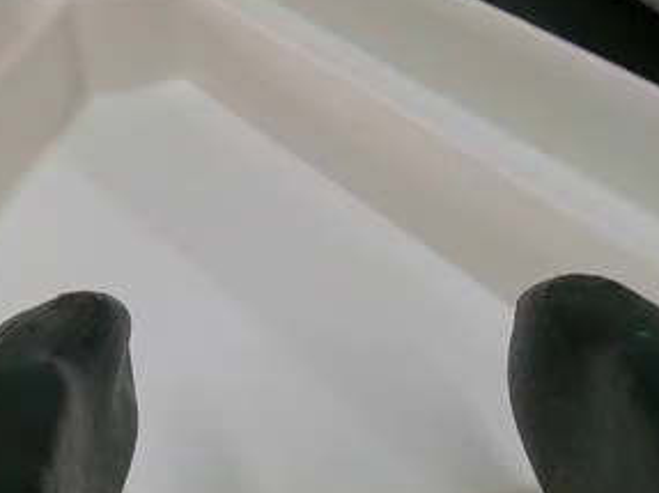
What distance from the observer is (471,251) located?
0.224 metres

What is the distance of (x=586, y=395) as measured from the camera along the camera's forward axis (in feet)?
0.277

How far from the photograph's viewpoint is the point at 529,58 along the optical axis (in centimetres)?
23.7

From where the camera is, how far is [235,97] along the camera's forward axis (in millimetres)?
271

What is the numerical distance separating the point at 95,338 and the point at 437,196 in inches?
5.98

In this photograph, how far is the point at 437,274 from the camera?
22.5cm

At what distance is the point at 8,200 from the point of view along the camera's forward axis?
23.6cm

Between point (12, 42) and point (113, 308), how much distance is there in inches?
7.21

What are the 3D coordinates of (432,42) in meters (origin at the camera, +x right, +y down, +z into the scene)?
(0.027, -0.055, 0.258)

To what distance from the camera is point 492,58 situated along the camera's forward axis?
0.245 m

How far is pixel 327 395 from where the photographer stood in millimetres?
194

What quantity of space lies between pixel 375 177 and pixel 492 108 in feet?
0.119

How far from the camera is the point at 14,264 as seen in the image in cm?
22.0

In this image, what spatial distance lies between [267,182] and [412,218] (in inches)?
1.65

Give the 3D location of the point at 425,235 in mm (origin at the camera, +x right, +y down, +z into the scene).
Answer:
(23, -3, 232)

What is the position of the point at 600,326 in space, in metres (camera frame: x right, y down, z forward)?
(0.023, 0.007, 0.082)

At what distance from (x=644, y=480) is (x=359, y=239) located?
0.163 meters

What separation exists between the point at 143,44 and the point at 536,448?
20.6 cm
